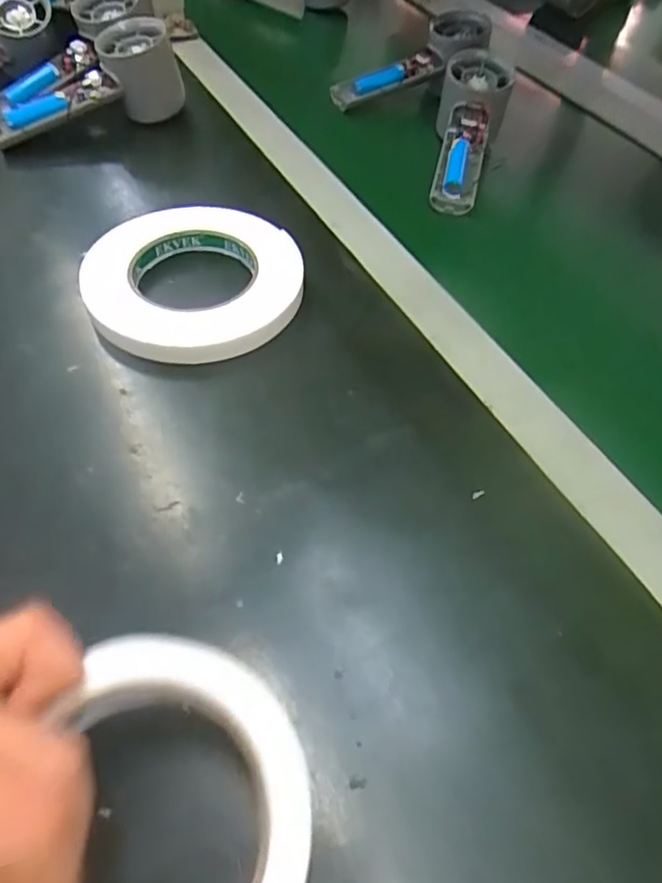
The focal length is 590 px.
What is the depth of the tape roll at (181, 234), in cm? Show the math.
Opposite edges: (78, 284), (303, 284)
Physical span ~ 14.3 cm
Span in pixels = 303 - 78 = 225 px
Depth = focal length * physical span / span in pixels = 590 * 14.3 / 225 = 37.5 cm
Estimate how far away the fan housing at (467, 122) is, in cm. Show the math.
Opposite edges: (486, 50), (445, 213)
Physical span ~ 14.0 cm
Span in pixels = sqrt((486 - 445)**2 + (213 - 50)**2) = 168 px
Depth = focal length * physical span / span in pixels = 590 * 14.0 / 168 = 49.2 cm
